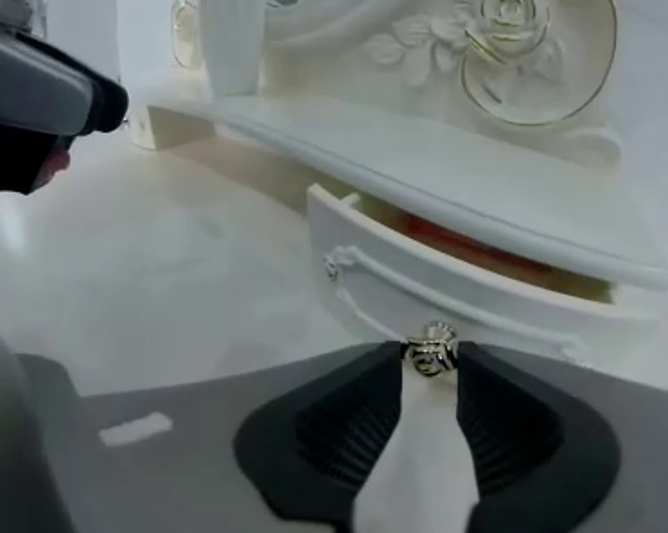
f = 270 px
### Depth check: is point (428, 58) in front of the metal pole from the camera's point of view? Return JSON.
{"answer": null}

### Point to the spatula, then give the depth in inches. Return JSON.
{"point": null, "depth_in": null}

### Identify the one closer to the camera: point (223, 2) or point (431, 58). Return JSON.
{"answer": "point (431, 58)"}

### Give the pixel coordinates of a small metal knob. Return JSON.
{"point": [431, 354]}

